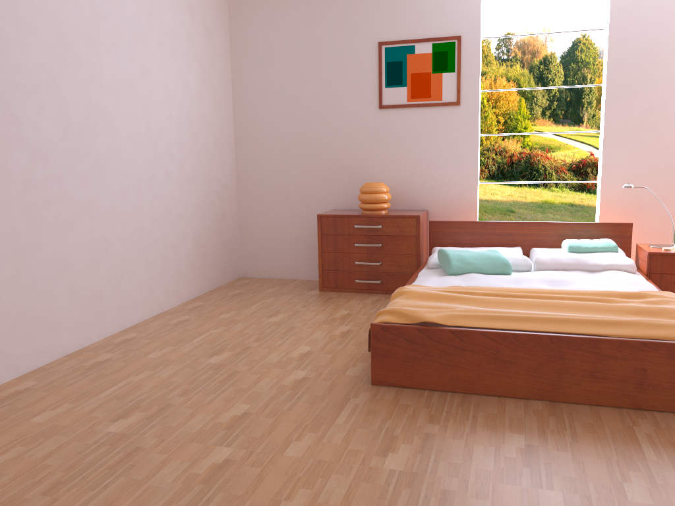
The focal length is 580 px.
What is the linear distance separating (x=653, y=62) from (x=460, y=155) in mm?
1469

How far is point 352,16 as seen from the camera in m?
4.67

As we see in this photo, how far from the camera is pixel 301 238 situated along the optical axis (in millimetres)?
5102

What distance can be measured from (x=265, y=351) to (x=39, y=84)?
1830 millimetres

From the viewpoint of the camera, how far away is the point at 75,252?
3295 millimetres

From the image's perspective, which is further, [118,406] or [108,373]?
[108,373]

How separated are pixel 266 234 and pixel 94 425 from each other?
2.97 metres

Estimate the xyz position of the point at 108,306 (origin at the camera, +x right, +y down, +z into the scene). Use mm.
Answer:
(-1402, 329, 3578)

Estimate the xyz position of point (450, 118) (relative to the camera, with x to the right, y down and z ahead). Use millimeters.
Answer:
(886, -1057, 4582)

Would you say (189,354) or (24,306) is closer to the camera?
(24,306)

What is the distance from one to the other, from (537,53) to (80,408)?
223 inches

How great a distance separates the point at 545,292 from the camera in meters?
3.03

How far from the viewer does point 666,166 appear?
13.8 ft

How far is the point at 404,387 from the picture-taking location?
269 cm

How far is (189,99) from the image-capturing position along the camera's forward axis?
441 centimetres

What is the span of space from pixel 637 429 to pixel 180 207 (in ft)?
10.8

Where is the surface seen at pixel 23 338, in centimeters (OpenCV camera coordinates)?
(-159, 43, 296)

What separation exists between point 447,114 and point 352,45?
3.14 feet

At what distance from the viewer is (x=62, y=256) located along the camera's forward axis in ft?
10.5

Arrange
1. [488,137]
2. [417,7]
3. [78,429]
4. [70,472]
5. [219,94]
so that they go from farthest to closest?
1. [488,137]
2. [219,94]
3. [417,7]
4. [78,429]
5. [70,472]

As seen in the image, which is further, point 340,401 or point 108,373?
point 108,373

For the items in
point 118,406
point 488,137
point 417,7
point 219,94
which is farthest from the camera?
point 488,137

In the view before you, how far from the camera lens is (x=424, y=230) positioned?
15.1ft
